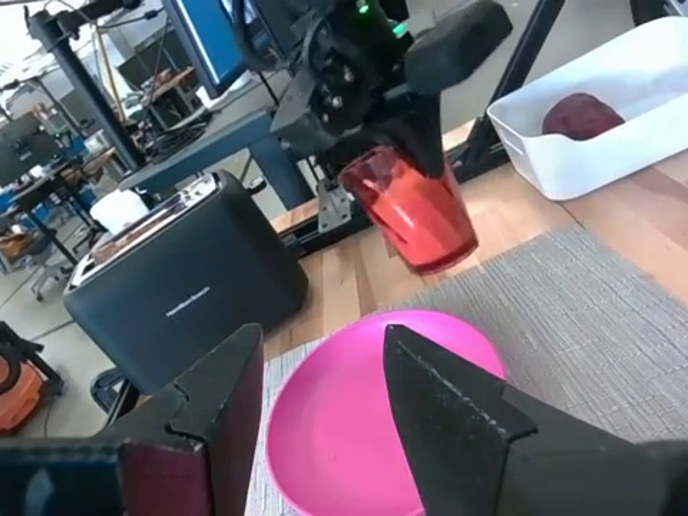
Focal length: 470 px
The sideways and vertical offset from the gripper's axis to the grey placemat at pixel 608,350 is 21.8 cm right and 11.3 cm down.
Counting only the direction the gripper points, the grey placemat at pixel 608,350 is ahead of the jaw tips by 18.7 cm.
